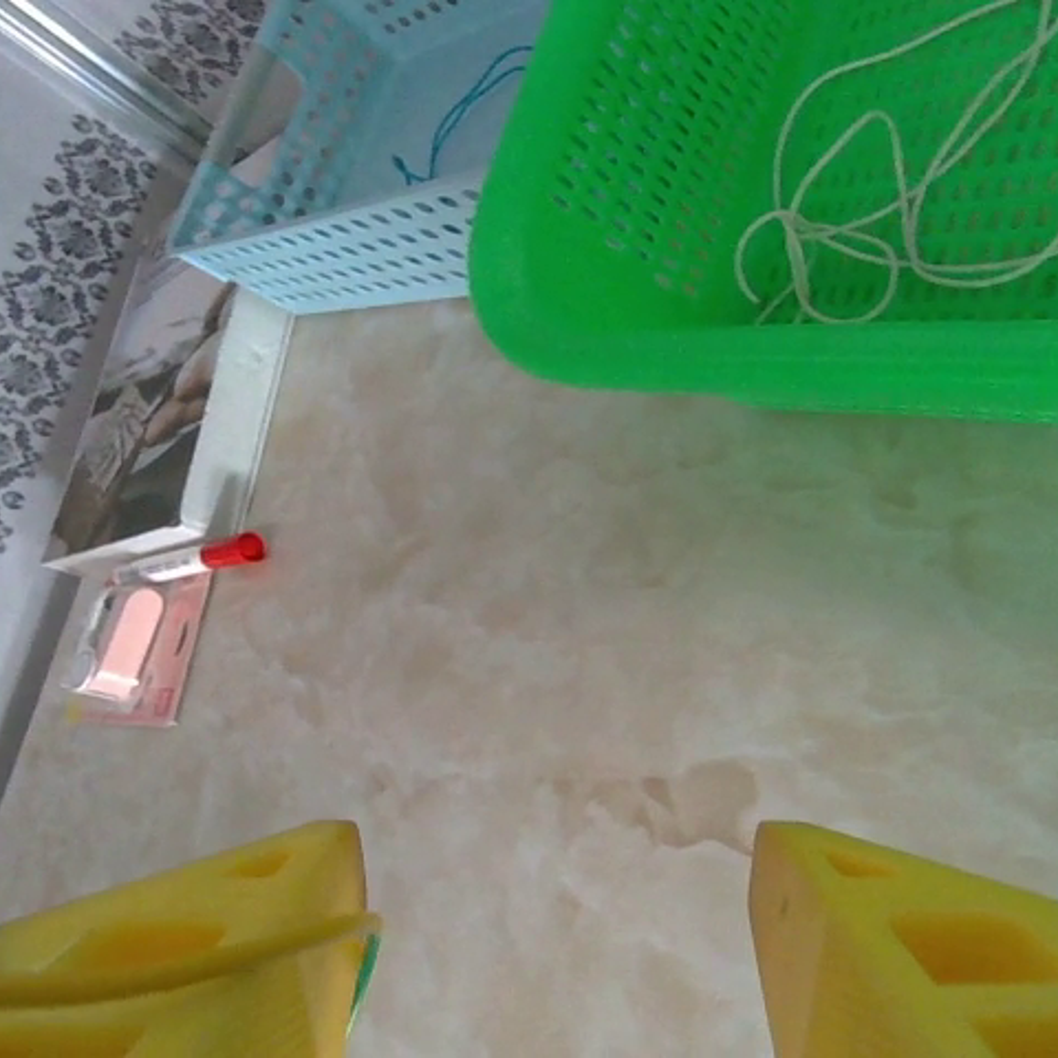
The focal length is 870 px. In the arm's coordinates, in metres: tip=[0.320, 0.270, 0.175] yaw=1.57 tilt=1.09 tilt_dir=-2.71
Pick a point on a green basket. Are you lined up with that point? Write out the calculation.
Green basket: pixel (629, 177)
Where the gripper would land if lowered straight down: (984, 927)
Error right in the image ≈ -0.042 m
Error up in the image ≈ 0.227 m
Image right, in the arm's axes = (cos(yaw), sin(yaw)) = (cos(1.57), sin(1.57)) = (0.001, 1.000)
Image up, in the arm's axes = (-sin(yaw), cos(yaw)) = (-1.000, 0.001)
Move = error right × image right + error up × image up = -0.042 × (0.001, 1.000) + 0.227 × (-1.000, 0.001) = (-0.227, -0.042) m
Target = tip + move = (0.320, 0.270) + (-0.227, -0.042) = (0.093, 0.228) m
Distance to move = √((-0.227)² + (-0.042)²) = 0.231 m
Lined up (within 0.02 m)? 0.231 ≥ 0.02, so no
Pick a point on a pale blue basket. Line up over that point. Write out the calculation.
Pale blue basket: pixel (329, 232)
Where the gripper would land if lowered straight down: (984, 927)
Error right in the image ≈ -0.192 m
Error up in the image ≈ 0.293 m
Image right, in the arm's axes = (cos(yaw), sin(yaw)) = (cos(1.57), sin(1.57)) = (0.001, 1.000)
Image up, in the arm's axes = (-sin(yaw), cos(yaw)) = (-1.000, 0.001)
Move = error right × image right + error up × image up = -0.192 × (0.001, 1.000) + 0.293 × (-1.000, 0.001) = (-0.293, -0.192) m
Target = tip + move = (0.320, 0.270) + (-0.293, -0.192) = (0.027, 0.078) m
Distance to move = √((-0.293)² + (-0.192)²) = 0.350 m
Already lined up (within 0.02 m)? 0.350 ≥ 0.02, so no
